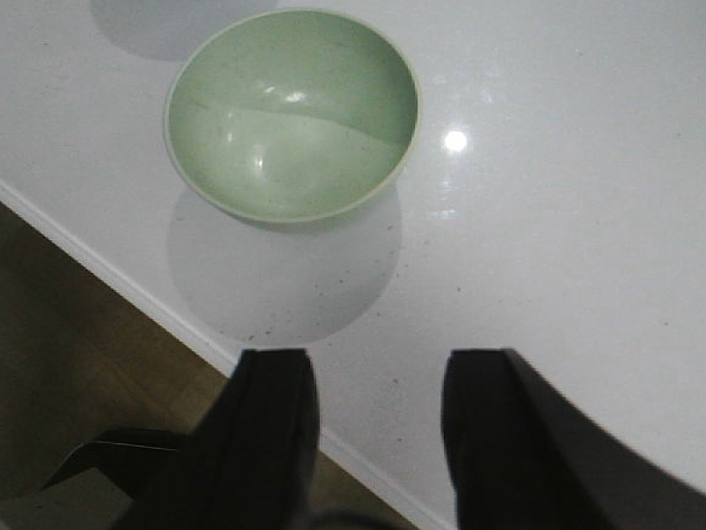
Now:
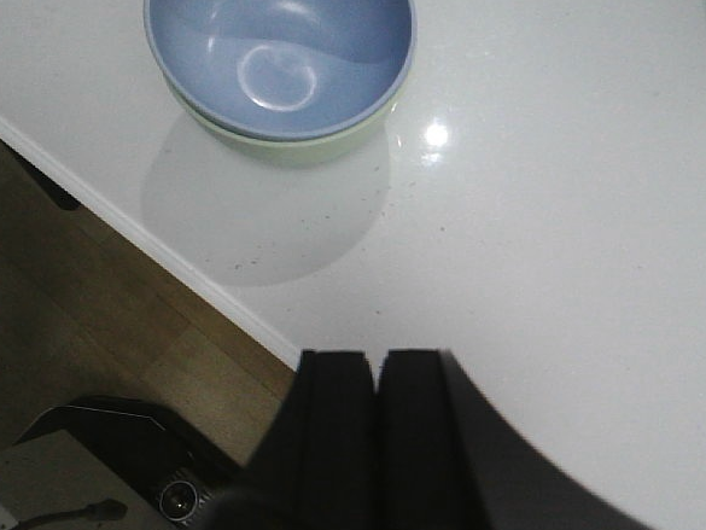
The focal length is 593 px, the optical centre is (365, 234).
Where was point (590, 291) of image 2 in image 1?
[613, 350]
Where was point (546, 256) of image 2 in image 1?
[565, 314]
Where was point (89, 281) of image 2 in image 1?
[115, 314]
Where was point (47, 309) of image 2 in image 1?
[75, 343]
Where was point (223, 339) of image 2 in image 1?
hidden
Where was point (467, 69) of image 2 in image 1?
[477, 119]
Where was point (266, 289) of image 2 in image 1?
hidden
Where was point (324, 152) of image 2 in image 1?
[334, 222]
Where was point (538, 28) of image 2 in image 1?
[548, 72]
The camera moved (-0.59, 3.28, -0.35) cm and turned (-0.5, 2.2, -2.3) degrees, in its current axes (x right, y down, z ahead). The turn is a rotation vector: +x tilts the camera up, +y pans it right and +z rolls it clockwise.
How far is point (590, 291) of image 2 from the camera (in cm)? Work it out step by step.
Same point in image 1: (613, 350)
Lens distortion: small
Corrected for the turn = (613, 350) rotated by (0.5, -2.2, 2.3) degrees = (582, 352)
Shift in y = 352 - 291 = 61 px
Pixels from centre = 352 - 234 = 118 px
Depth = (focal length * move down - pixels from centre * move ahead) / shift = (593 * 3.28 - 118 * (-0.35)) / 61 = (1945.04 - (-41.3)) / 61 = 1986.34 / 61 = 32.6 cm
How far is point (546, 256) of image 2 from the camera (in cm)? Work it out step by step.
Same point in image 1: (565, 314)
Lens distortion: small
Corrected for the turn = (565, 314) rotated by (0.5, -2.2, 2.3) degrees = (537, 315)
Shift in y = 315 - 256 = 59 px
Pixels from centre = 315 - 234 = 81 px
Depth = (focal length * move down - pixels from centre * move ahead) / shift = (593 * 3.28 - 81 * (-0.35)) / 59 = (1945.04 - (-28.35)) / 59 = 1973.39 / 59 = 33.4 cm
